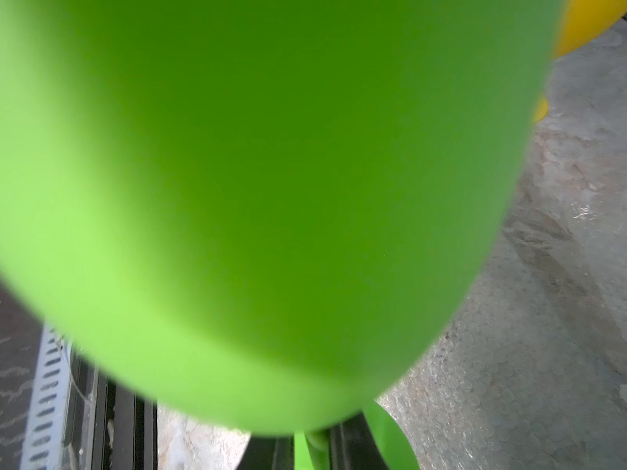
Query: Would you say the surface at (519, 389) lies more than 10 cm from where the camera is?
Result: Yes
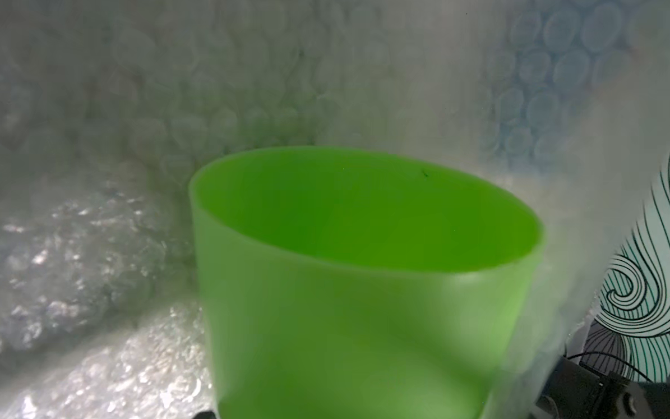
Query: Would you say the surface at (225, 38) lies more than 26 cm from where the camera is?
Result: No
